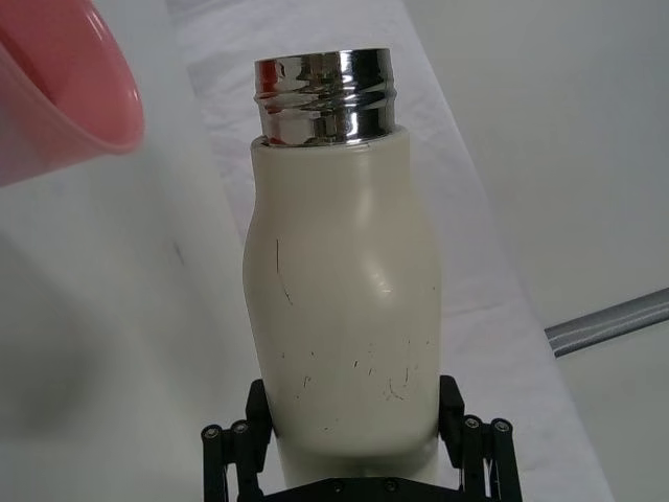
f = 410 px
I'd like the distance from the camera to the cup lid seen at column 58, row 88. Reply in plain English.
The depth of the cup lid seen at column 58, row 88 is 14.3cm.

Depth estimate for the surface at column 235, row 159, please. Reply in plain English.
The range from the camera to the surface at column 235, row 159 is 57.1cm.

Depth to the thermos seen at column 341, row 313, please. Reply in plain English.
From where the picture was taken, the thermos seen at column 341, row 313 is about 12.4cm away.

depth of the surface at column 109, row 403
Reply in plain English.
Seen from the camera, the surface at column 109, row 403 lies at a depth of 19.8cm.

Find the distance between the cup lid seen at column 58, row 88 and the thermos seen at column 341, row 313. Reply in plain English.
A straight line from the cup lid seen at column 58, row 88 to the thermos seen at column 341, row 313 would be 12.6cm long.

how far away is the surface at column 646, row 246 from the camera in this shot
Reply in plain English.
The z-distance from the camera to the surface at column 646, row 246 is 65.8cm.

